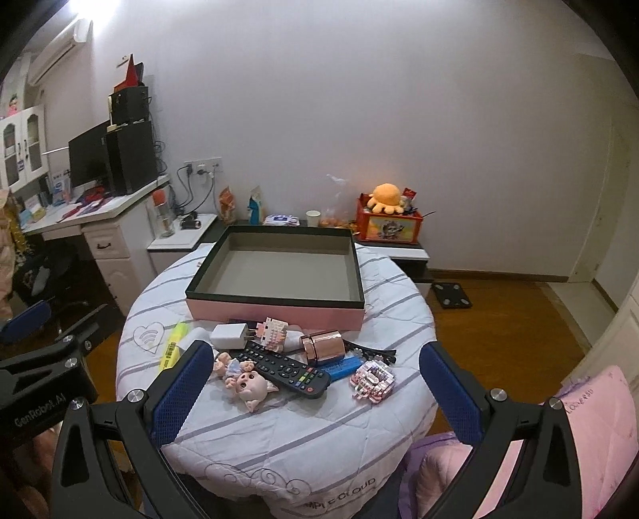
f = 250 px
Of the red toy box near 387,228 and the black remote, the more distant from the viewpoint is the red toy box.
In this image, the depth of the scale is roughly 1503 mm.
Relative to the camera, the pig doll sits at a depth of 268 mm.
For the round table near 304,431 versus the rose-gold jar, the deeper object is the rose-gold jar.
